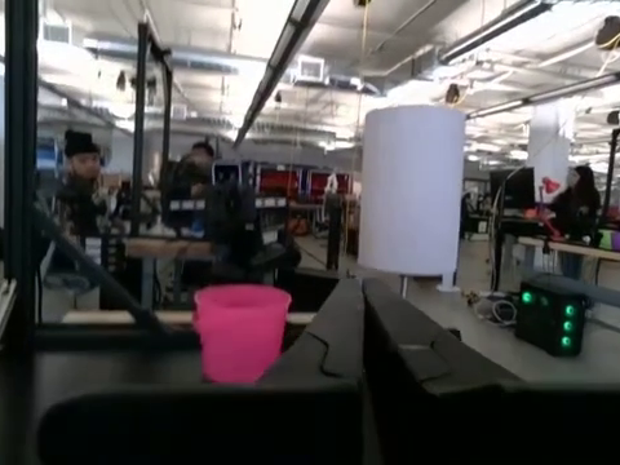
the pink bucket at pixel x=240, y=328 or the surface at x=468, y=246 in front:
the pink bucket at pixel x=240, y=328
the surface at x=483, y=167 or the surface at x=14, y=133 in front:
the surface at x=14, y=133
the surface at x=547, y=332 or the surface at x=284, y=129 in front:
the surface at x=547, y=332
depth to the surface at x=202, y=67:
4.80 metres
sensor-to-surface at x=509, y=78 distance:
4.76 metres
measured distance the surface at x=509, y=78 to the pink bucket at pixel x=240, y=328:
5.19 metres
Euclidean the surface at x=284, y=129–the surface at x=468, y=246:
2.73 metres
